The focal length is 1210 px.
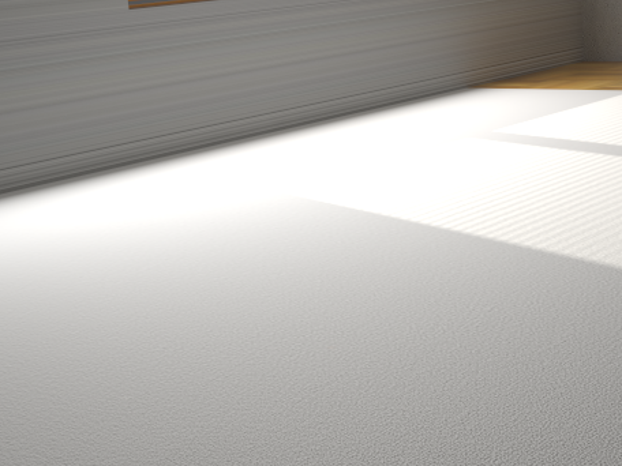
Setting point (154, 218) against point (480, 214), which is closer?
point (480, 214)

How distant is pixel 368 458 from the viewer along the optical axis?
2013 millimetres

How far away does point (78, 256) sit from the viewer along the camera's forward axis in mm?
3595

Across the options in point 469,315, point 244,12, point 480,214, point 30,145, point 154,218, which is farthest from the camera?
point 244,12

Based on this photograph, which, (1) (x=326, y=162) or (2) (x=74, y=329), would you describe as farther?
(1) (x=326, y=162)

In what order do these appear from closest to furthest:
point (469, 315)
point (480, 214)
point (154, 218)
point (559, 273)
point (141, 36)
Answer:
point (469, 315), point (559, 273), point (480, 214), point (154, 218), point (141, 36)

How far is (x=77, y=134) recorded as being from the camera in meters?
5.01

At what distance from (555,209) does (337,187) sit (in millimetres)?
913

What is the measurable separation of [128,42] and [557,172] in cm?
197

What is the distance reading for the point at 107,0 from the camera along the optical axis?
16.6 feet

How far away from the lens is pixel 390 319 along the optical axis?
2751 millimetres

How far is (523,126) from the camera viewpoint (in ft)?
17.9

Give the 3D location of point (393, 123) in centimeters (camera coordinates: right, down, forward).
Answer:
(40, -54, 586)

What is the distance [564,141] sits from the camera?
4.96m

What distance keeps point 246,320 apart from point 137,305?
0.35 metres

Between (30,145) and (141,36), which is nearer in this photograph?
(30,145)

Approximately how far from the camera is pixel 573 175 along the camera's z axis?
4.24m

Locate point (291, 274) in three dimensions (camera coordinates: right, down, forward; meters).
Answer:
(-0.05, 0.11, 3.21)

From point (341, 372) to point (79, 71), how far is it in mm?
2913

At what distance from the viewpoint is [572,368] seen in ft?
7.72

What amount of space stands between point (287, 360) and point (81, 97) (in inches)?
109

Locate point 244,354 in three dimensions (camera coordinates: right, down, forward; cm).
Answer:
(-14, 26, 259)

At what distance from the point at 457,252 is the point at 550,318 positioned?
0.65 m
